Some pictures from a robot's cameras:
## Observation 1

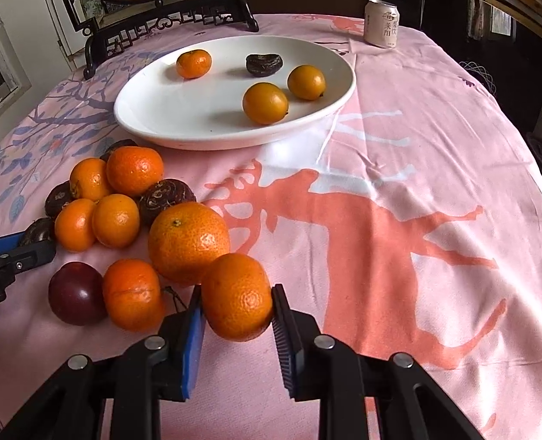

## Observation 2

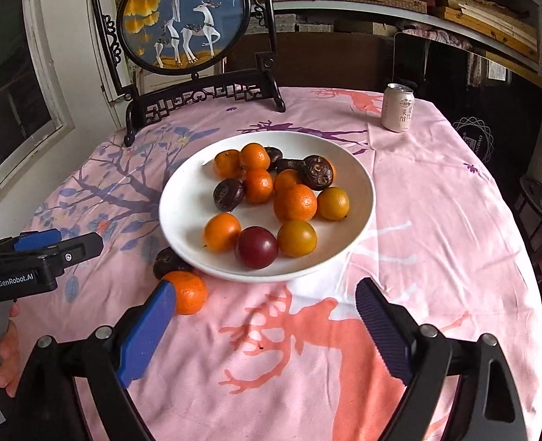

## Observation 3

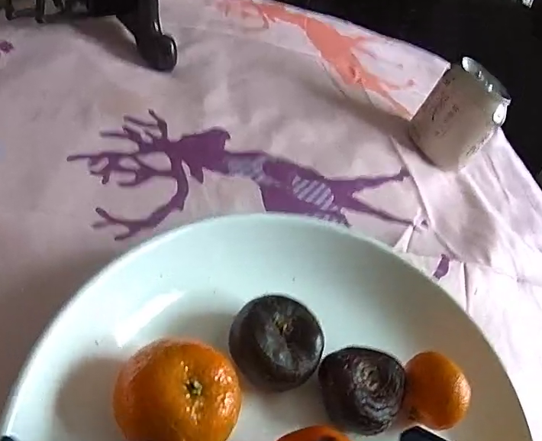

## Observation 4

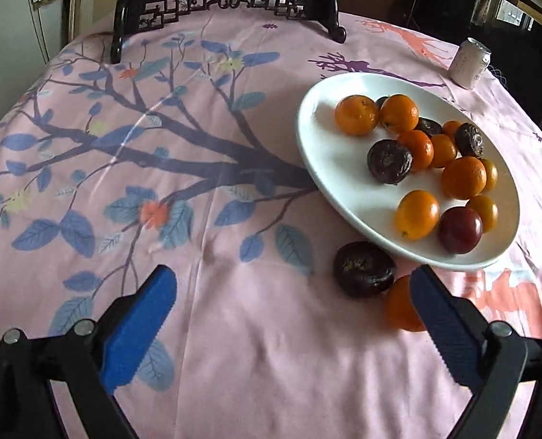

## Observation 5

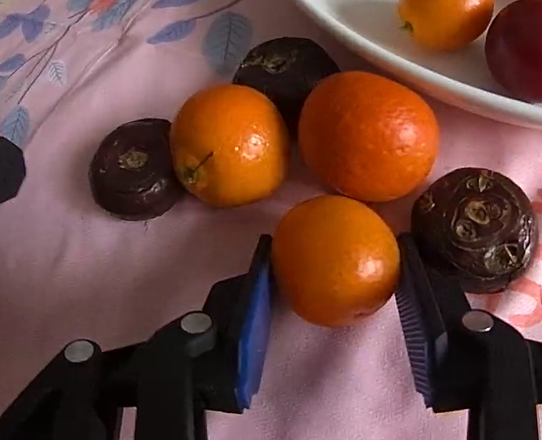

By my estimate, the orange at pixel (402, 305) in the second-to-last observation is 0.17 m from the camera.
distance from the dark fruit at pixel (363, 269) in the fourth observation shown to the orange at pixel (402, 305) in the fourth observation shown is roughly 0.04 m
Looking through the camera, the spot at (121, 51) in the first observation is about 0.45 m away.
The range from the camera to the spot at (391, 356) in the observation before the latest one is 0.18 m.
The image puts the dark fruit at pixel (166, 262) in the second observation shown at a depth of 0.23 m.
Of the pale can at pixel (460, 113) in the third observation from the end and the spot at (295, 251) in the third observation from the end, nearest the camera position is the spot at (295, 251) in the third observation from the end.
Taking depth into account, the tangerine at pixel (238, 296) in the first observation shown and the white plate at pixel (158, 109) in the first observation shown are 0.24 m apart.
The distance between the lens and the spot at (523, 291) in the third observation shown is 0.33 m.
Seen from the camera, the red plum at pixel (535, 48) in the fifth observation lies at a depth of 0.10 m.
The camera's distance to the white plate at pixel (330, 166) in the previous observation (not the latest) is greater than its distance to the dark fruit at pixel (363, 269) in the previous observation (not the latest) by 0.06 m.
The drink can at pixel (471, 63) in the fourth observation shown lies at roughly 0.38 m from the camera.
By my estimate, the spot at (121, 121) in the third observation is 0.27 m from the camera.
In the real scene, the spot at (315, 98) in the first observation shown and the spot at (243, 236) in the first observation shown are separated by 0.16 m, point to point.
